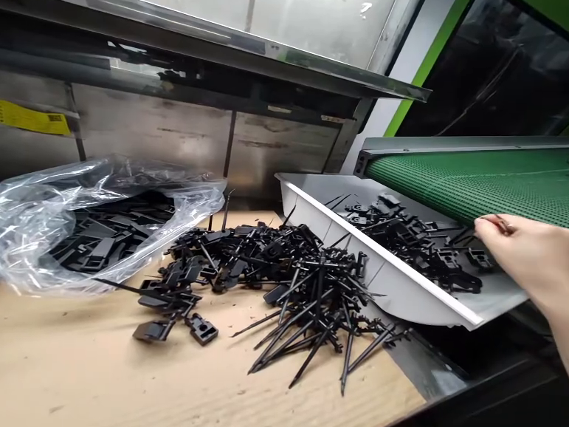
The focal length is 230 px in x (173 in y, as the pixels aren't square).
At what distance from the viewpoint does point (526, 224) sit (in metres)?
0.217

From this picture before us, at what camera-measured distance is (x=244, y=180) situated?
28.88 inches

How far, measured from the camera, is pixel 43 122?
364 mm

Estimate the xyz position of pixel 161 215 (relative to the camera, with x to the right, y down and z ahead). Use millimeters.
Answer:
(-221, 3, 425)

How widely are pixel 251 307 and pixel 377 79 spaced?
0.481 metres

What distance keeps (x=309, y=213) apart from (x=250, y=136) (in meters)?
0.258

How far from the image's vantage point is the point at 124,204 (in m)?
0.431

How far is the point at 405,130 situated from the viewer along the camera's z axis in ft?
6.694

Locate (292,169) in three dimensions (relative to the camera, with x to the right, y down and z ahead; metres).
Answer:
(0.020, -0.158, 0.615)

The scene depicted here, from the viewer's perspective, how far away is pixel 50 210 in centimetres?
29.0

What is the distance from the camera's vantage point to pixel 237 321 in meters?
0.287

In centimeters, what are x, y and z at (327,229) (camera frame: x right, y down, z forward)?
(7.5, 3.6, 41.9)

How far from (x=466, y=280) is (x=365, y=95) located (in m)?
0.530

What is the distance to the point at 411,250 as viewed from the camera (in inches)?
14.19

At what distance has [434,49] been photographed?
55.4 cm
